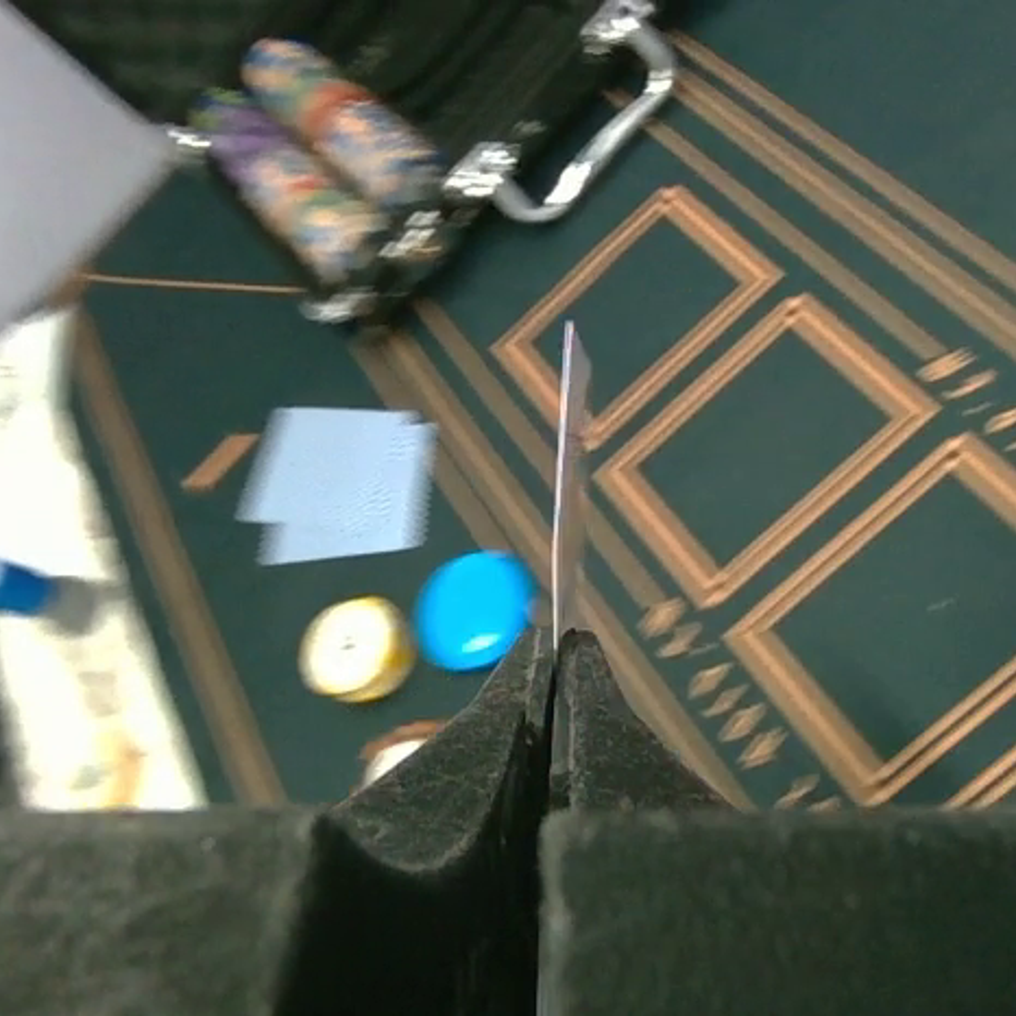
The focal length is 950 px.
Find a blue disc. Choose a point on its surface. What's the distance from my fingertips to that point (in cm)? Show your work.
Where the fingertips would meet: at (565, 649), depth ≈ 14.9 cm
Blue disc: at (480, 589), depth ≈ 39.8 cm
Ahead = object depth − fingertip depth = 39.8 − 14.9 = 24.9 cm
Right of the fingertips ≈ -4.4 cm
Down from the fingertips ≈ 0.7 cm
Distance = √(ahead² + right² + down²) = √(24.9² + (-4.4)² + 0.7²) = 25.3 cm
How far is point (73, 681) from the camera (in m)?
0.507
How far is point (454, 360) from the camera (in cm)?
45.6
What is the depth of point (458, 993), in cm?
5.6
